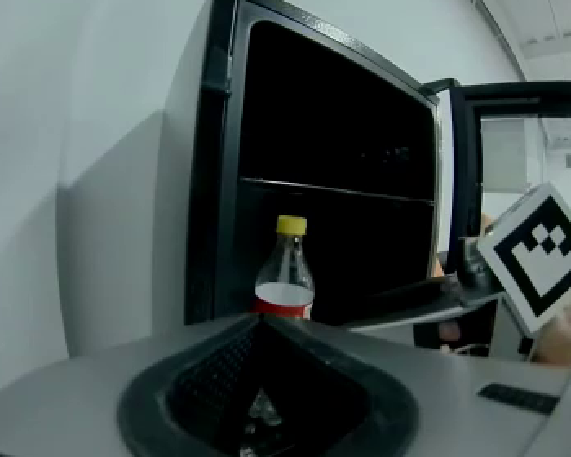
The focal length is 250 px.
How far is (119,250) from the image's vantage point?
425mm

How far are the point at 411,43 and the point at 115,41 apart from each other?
1168mm

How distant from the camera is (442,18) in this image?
1080 mm

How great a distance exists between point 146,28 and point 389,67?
1.601ft

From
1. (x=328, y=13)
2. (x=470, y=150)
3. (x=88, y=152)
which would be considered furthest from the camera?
(x=328, y=13)

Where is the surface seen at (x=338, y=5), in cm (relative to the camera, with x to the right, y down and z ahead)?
(20.3, -73.7, 63.0)

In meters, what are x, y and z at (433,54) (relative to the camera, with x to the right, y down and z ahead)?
(0.785, -0.851, 0.990)

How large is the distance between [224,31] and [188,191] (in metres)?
0.126

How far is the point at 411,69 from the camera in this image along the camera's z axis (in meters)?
0.879

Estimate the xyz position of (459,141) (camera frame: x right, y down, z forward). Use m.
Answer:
(0.253, -0.117, 0.307)

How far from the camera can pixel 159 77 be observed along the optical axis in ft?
1.331

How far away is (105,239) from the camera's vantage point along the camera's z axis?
0.405 metres

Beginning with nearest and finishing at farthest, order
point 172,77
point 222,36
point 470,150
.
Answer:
1. point 222,36
2. point 470,150
3. point 172,77

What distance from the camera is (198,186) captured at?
6.17 inches

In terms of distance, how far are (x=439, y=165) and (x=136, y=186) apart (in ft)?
1.770

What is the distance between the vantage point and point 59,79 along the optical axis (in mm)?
261

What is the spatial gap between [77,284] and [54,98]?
1.153ft

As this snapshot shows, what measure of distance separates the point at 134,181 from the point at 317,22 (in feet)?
1.374

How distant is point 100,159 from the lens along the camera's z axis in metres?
0.376

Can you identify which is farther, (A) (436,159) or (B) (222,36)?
(A) (436,159)

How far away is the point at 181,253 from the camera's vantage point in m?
0.172

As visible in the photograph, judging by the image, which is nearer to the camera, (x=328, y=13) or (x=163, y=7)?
(x=163, y=7)

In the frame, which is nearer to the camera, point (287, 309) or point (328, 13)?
point (287, 309)
